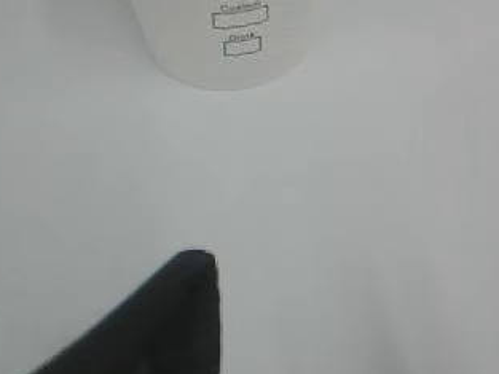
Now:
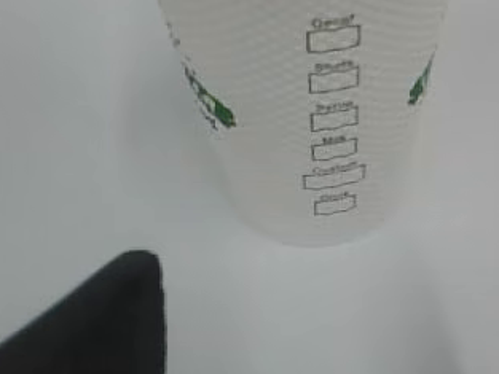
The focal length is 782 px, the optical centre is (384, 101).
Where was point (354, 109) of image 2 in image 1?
out of view
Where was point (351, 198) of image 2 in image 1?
[257, 39]
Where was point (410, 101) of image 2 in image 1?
out of view
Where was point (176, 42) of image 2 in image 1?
out of view
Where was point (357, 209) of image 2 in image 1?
[264, 51]
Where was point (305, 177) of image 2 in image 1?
[214, 15]
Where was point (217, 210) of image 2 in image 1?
[134, 61]
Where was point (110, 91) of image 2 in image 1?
out of view
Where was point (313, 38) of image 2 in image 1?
out of view
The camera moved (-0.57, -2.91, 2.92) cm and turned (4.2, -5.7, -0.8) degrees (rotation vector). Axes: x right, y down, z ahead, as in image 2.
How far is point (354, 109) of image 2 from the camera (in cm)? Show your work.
In image 1: out of view, so can't triangulate
Depth by eye ≈ 19.2 cm
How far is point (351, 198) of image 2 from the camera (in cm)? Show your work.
In image 1: (257, 39)
Lens distortion: small
Corrected for the turn = (257, 39) rotated by (-4.2, 5.7, 0.8) degrees = (337, 96)
Shift in y = 96 - 198 = -102 px
Pixels from centre = 96 - 101 = -5 px
Depth = (focal length · move down - pixels from centre · move ahead) / shift = (782 · (-2.91) - (-5) · 2.92) / (-102) = (-2275.62 - (-14.6)) / (-102) = -2261.02 / (-102) = 22.2 cm
